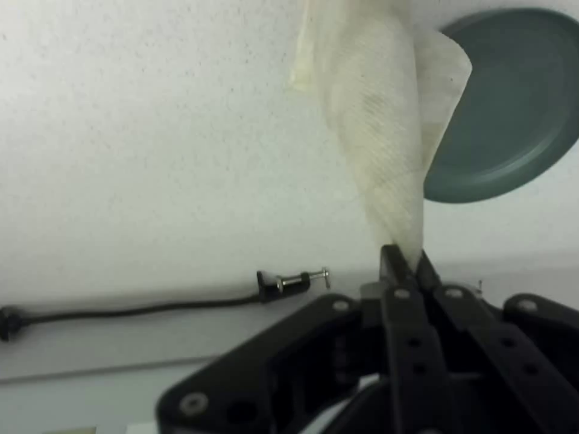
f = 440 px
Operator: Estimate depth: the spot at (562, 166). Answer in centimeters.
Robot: about 60.9 cm
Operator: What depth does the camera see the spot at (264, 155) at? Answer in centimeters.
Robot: about 55.8 cm
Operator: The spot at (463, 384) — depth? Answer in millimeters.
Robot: about 92 mm
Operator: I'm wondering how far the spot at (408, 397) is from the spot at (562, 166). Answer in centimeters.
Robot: about 65.5 cm
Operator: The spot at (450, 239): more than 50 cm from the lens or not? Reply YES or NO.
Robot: YES
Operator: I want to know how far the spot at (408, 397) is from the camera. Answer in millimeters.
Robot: about 78 mm
